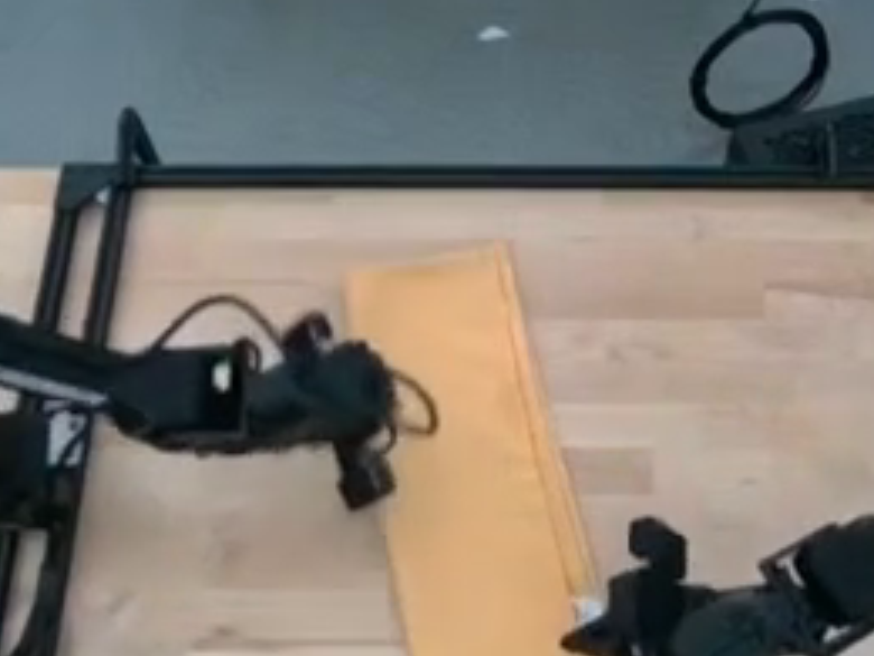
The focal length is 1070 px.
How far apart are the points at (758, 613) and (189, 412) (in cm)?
43.8
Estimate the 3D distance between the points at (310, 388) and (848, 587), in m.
0.42
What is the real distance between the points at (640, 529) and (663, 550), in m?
0.03
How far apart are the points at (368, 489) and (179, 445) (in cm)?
17.1
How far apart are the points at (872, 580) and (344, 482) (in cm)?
44.0
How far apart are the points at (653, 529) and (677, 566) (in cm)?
4.1
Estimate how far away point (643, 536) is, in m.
0.89
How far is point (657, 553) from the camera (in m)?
0.89
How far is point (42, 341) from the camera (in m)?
0.74
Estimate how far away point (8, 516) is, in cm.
94.6
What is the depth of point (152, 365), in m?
0.80
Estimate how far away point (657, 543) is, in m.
0.89
